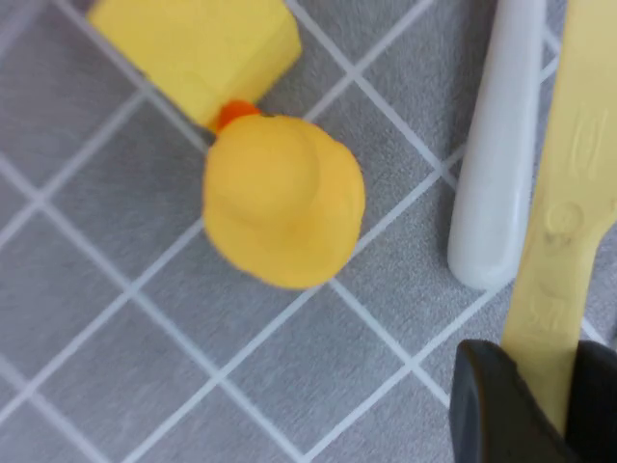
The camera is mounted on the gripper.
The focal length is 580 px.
straight-line distance the spot at pixel (30,264) to the yellow knife located at (569,213): 16.2 cm
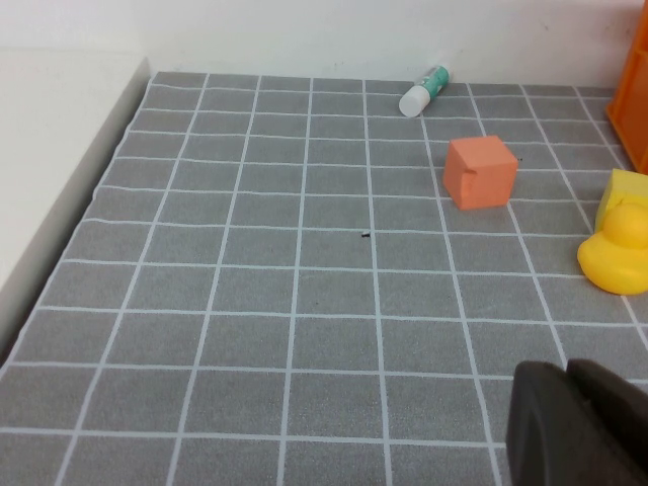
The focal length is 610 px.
straight-line distance the glossy yellow duck located at (618,253) to the spot at pixel (84,116): 42.6 cm
